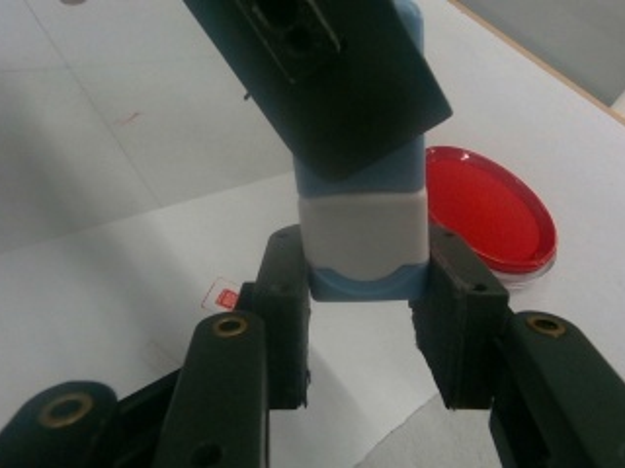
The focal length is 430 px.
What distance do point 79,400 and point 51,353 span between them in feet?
0.225

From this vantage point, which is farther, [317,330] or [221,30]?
[317,330]

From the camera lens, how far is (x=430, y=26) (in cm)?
36.9

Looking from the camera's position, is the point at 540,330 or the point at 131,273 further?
the point at 131,273

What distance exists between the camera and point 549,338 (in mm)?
64

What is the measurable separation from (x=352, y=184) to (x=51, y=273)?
102 millimetres

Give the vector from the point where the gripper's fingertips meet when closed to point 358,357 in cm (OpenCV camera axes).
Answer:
(0.3, 3.4, 2.6)

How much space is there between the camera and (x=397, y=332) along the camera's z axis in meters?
0.149

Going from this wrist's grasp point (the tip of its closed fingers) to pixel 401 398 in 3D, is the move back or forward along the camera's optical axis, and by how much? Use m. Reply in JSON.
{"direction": "forward", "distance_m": 0.021}

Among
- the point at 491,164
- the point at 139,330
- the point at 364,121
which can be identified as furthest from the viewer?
the point at 491,164

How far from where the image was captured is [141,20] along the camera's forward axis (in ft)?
0.752

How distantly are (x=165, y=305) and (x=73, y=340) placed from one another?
25 mm

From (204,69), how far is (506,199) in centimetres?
16.4

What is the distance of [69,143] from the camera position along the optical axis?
16.0 cm

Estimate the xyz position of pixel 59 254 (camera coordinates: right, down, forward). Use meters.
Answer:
(-0.077, 0.006, 0.131)

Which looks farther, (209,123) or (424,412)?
(209,123)

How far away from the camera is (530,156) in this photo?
0.872 feet

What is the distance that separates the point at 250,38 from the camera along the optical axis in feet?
0.215

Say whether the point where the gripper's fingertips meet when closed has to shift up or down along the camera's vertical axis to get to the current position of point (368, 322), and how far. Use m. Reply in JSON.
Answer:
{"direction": "down", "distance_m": 0.025}

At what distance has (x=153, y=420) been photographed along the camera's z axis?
0.205ft

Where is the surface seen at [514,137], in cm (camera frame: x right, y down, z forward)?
(13.4, -6.4, 27.7)

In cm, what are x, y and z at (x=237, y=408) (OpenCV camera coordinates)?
(-0.9, 2.1, 5.1)

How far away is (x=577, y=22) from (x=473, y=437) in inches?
67.36

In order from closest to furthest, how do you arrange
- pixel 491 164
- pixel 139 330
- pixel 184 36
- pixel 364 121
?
pixel 364 121 → pixel 139 330 → pixel 491 164 → pixel 184 36

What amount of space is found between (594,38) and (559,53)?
0.372 feet

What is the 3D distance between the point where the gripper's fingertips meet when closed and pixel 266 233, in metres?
0.057

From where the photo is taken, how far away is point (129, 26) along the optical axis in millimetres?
222
